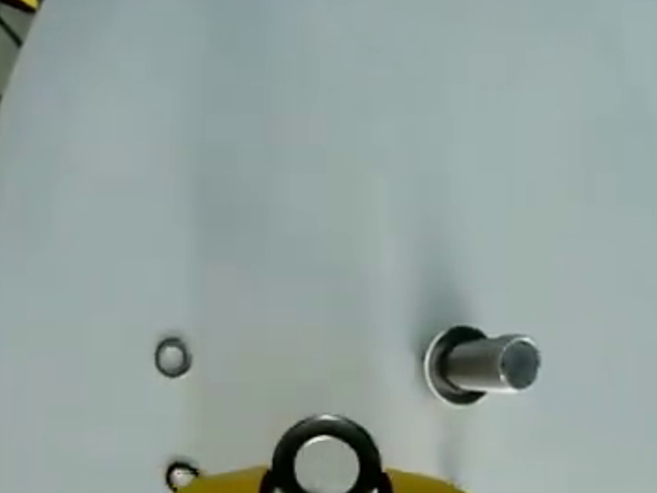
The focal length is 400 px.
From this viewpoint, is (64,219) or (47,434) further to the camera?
(64,219)

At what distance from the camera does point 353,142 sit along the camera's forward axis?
0.688 feet

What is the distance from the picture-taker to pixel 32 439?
15.4 centimetres

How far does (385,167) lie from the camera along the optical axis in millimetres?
206

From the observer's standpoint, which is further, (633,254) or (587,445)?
(633,254)

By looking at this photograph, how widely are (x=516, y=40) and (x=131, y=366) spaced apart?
33.0cm

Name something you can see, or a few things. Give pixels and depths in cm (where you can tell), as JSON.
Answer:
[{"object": "bolt", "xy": [484, 363], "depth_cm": 12.6}, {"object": "large washer", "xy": [329, 467]}]

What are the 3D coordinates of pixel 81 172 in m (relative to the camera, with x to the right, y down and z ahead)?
(-0.146, -0.049, 0.203)

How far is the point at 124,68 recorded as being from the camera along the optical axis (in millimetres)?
228

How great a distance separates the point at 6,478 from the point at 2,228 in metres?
0.157

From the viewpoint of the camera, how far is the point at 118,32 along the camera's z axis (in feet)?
0.790

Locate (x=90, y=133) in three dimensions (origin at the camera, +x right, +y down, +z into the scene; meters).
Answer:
(-0.147, -0.076, 0.211)

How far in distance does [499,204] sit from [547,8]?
0.751 ft

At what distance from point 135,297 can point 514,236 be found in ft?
0.653

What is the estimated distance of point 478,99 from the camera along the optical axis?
0.224 metres

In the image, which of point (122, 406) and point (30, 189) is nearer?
point (122, 406)

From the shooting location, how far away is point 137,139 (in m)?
0.209

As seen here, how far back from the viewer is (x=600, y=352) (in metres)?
0.179
